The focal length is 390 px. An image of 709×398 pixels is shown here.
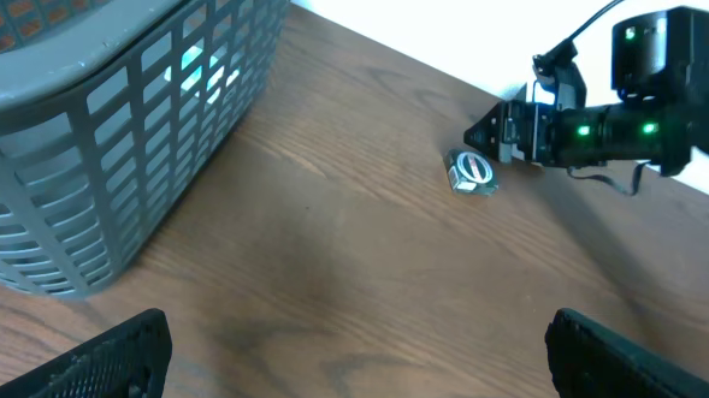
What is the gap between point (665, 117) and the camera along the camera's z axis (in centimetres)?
31.8

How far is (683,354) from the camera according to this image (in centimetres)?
51.3

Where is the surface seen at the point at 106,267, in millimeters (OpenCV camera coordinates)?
(-194, 54, 305)

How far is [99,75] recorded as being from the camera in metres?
0.157

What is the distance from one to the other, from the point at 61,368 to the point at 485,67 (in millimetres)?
735

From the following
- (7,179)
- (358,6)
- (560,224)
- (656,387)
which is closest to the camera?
(656,387)

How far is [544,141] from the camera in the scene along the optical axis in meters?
0.419

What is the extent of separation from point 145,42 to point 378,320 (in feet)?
1.079

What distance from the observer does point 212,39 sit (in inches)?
10.33

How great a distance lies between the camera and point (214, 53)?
0.286 meters

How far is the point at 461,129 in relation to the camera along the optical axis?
63.5 centimetres

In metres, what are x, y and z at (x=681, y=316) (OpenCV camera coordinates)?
(0.469, 0.169, 0.552)

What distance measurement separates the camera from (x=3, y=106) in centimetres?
12.9

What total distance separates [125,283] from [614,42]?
0.494 m

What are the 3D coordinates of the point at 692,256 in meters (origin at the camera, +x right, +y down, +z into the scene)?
(0.563, 0.096, 0.640)

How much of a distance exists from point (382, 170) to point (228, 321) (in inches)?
10.74

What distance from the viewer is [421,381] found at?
38.6 centimetres

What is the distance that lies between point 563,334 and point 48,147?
0.679 ft

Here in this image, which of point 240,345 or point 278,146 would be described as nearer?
point 240,345

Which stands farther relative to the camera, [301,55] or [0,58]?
[301,55]

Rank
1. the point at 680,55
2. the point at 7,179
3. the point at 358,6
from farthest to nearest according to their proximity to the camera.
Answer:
the point at 358,6 > the point at 680,55 > the point at 7,179

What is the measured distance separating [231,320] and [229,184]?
15.4 cm
